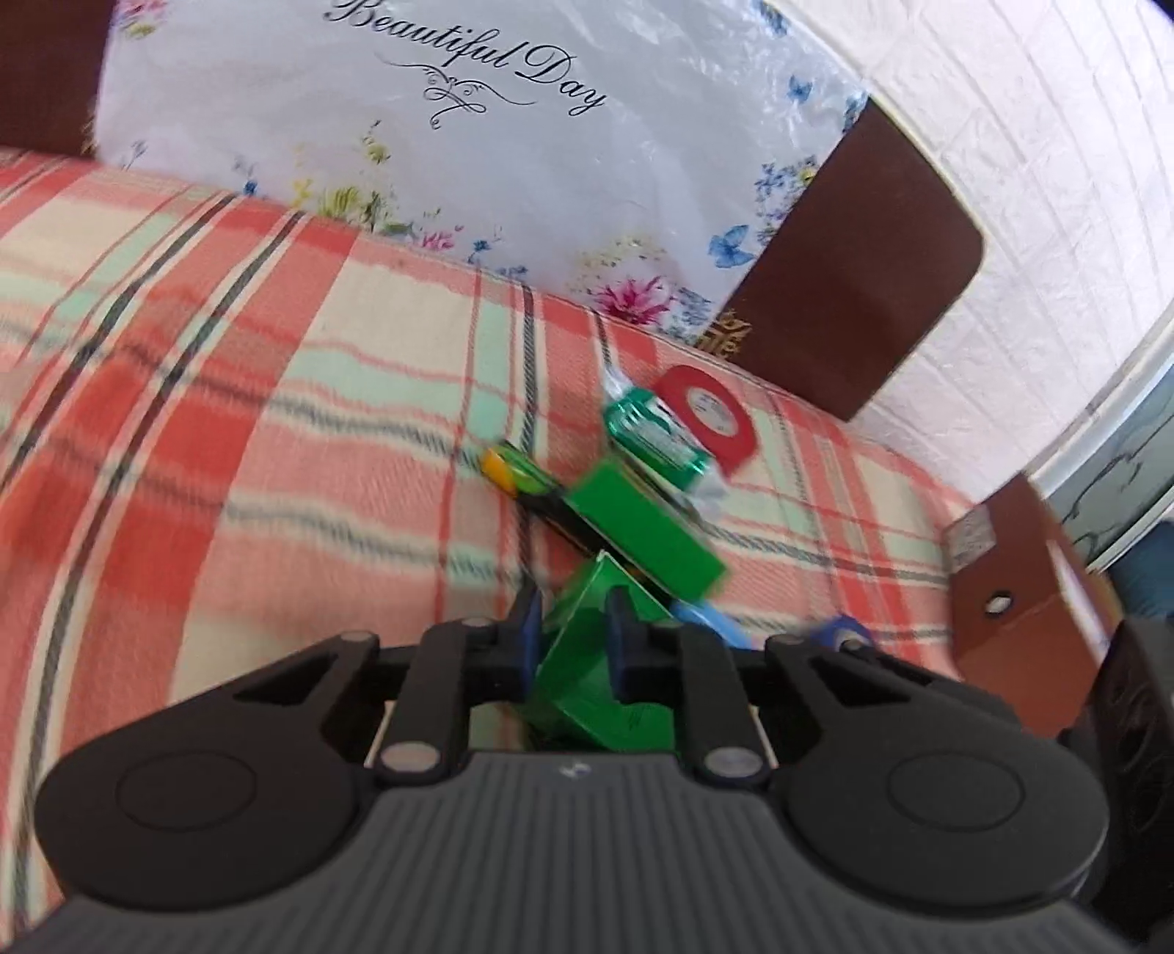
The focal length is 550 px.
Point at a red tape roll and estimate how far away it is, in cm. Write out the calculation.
Position in the image: (698, 398)
Endpoints: (672, 367), (749, 458)
Size in the image = √((749 − 672)² + (458 − 367)²) = 119 px
Real size ≈ 6.9 cm
Distance = focal length × real size / size in the image = 550 × 6.9 / 119 = 31.9 cm
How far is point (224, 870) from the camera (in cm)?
3.6
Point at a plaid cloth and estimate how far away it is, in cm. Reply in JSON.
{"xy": [250, 402], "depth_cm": 17.6}
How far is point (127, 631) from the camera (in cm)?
10.9
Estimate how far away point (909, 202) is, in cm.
32.3
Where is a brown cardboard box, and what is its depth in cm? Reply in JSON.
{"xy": [1012, 551], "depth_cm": 32.4}
